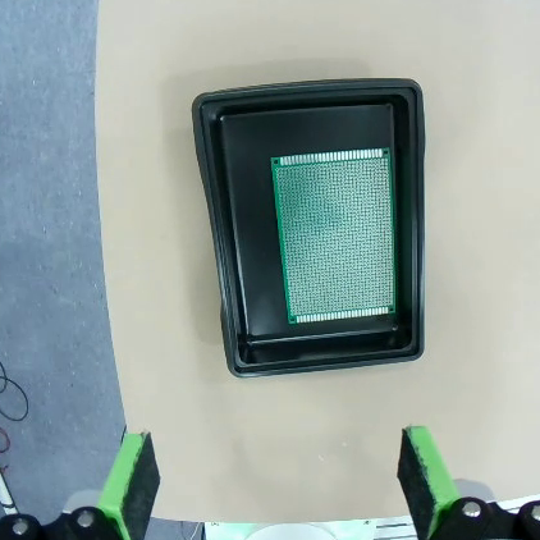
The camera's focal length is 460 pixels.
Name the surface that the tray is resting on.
A beige tabletop
What distance is the flat BCB at (335, 239) from the camera at, in millimeters? Number only.
314
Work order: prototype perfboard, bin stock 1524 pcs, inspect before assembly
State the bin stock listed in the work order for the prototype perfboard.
1524 pcs
Judging by the image, how wide do you think the flat BCB at (335, 239) is, in millimeters? Number only.
79
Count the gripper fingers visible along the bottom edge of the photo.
There are two gripper fingers.
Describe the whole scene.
A black rectangular tray holding a green perforated circuit board sits on a beige tabletop, seen from above. Green and black gripper fingers reach in from the bottom corners, and a blue-grey floor with some cables shows on the left.
